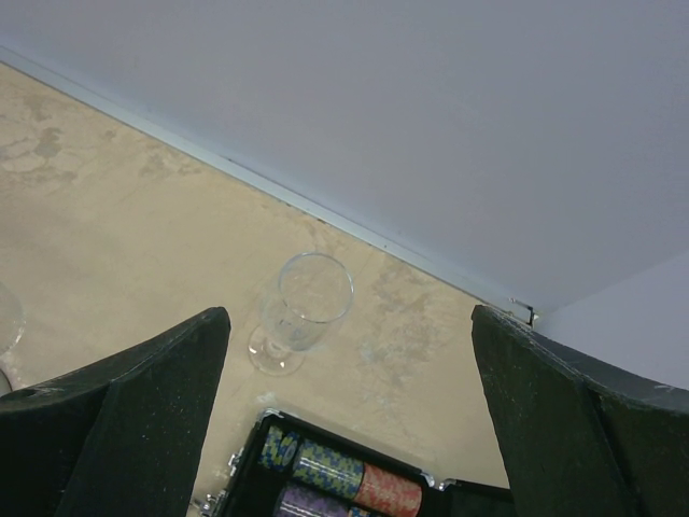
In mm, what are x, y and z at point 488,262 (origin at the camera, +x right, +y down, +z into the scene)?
(197, -4, 618)

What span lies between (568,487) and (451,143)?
0.436 metres

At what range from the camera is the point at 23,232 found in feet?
1.543

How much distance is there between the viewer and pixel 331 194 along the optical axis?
0.607 metres

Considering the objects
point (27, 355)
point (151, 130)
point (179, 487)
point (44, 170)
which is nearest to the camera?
point (179, 487)

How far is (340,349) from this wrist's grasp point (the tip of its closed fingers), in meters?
0.392

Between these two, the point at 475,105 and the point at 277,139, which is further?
the point at 277,139

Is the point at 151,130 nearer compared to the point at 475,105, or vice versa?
the point at 475,105

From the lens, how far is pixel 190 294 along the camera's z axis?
1.639 feet

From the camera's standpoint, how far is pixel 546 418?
0.089 metres

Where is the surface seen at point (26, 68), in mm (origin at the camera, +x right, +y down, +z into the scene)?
(-434, -261, 556)

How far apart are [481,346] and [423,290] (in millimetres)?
475

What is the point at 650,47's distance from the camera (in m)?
0.334

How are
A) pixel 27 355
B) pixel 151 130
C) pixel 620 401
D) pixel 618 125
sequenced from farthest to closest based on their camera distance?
pixel 151 130
pixel 27 355
pixel 618 125
pixel 620 401

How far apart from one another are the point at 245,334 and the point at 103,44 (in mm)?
399

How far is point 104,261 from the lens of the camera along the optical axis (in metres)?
0.485

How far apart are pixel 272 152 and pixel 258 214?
3.44 inches

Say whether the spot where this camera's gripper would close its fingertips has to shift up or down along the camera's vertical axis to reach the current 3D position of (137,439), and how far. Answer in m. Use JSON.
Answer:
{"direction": "down", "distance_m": 0.020}

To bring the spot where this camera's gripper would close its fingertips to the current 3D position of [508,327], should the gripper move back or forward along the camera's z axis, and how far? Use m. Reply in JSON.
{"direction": "back", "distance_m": 0.034}

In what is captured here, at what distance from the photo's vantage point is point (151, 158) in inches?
22.01

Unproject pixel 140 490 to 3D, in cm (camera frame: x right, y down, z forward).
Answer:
(-4.7, 4.9, 9.2)

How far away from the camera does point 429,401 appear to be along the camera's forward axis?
0.538 meters

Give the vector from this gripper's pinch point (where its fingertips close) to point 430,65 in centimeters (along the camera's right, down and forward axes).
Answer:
(7.6, -21.1, 25.7)

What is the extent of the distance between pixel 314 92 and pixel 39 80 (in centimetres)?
38.6

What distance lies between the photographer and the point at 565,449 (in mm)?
80

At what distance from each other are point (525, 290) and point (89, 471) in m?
0.646

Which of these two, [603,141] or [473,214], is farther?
[473,214]
